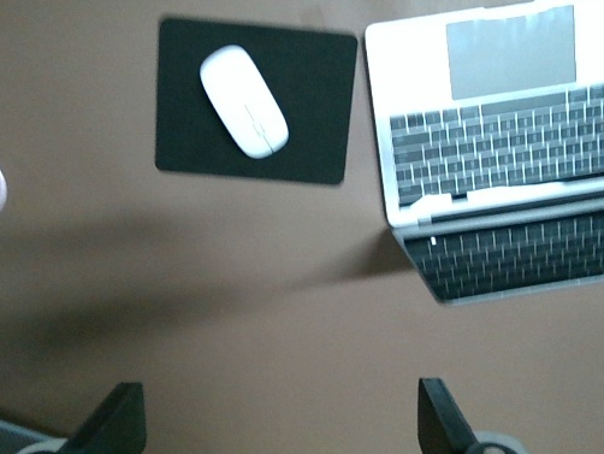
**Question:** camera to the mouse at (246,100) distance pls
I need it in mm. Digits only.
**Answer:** 472

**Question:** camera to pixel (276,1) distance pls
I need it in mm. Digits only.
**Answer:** 469

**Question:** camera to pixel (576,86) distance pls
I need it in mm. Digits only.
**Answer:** 479

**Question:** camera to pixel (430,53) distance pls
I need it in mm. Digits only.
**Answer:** 472

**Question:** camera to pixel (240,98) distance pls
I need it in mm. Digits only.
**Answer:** 472

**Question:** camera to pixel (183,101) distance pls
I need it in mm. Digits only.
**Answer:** 492

